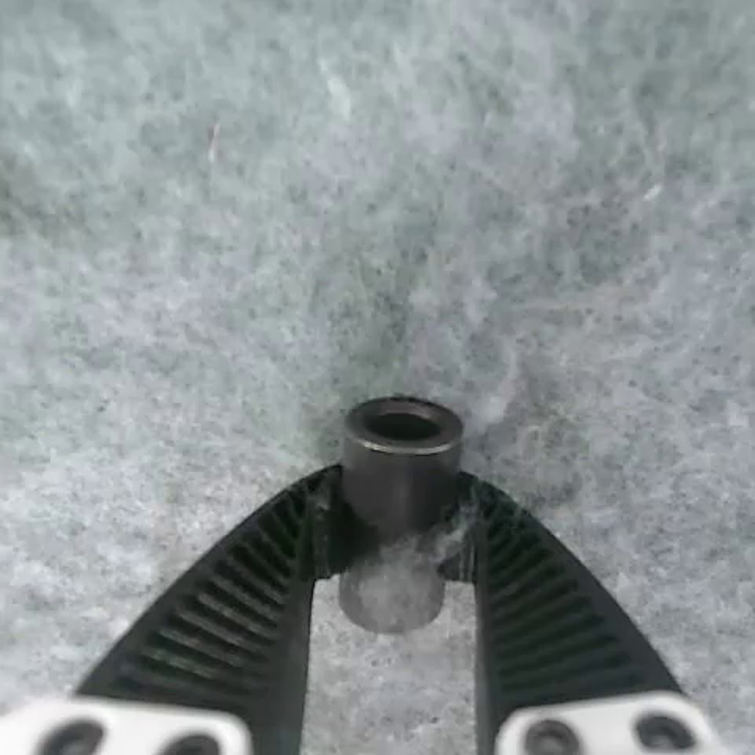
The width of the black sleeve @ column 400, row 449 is 2 cm.
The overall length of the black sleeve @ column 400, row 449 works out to 4 cm.
